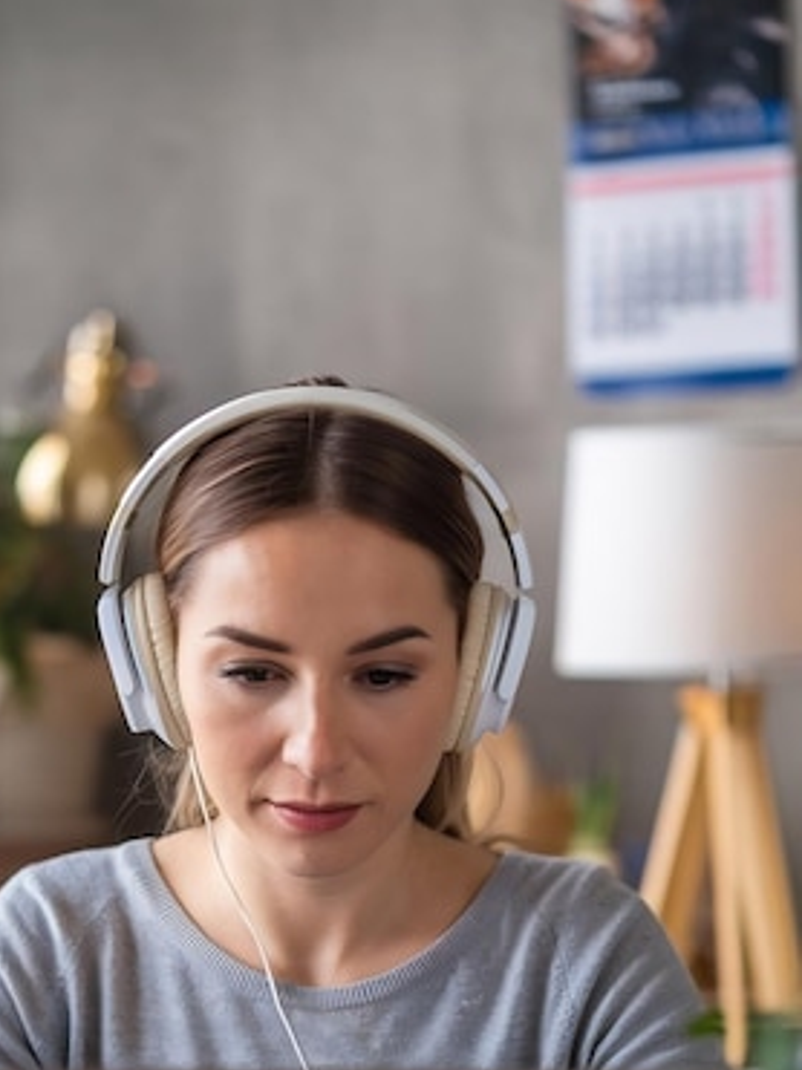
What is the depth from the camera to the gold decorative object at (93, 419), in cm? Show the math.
Edge pixels: (116, 316), (37, 527)
Actual size across the line of sight ≈ 40.5 cm
Size in pixels = √((116 − 37)² + (527 − 316)²) = 225 px
Focal length ≈ 2650 px
Distance from the camera = focal length × actual size ÷ size in pixels = 2650 × 40.5 ÷ 225 = 477.0 cm
